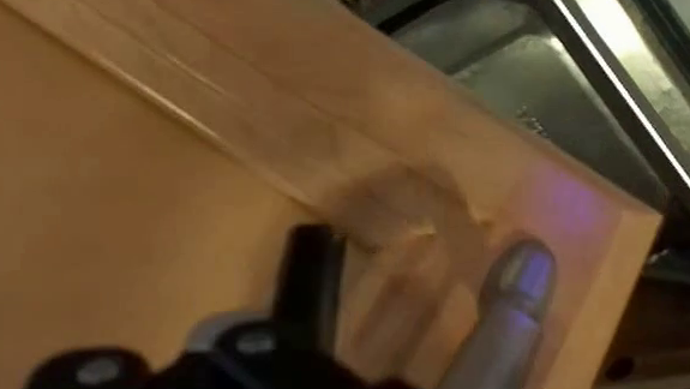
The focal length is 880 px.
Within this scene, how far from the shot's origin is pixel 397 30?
0.745 metres

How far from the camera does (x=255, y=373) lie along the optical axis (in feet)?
0.360

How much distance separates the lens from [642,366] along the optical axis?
77.9 cm

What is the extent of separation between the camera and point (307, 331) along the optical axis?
0.125 meters

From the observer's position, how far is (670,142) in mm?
587

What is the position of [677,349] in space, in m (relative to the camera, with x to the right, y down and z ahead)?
(0.295, 0.138, 0.762)

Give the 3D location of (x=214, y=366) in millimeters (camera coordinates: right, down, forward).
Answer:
(-16, 22, 114)

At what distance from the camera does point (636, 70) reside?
2.081 ft

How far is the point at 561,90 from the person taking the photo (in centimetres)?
65.6

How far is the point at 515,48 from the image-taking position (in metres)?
0.655

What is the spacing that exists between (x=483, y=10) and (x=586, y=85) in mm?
98
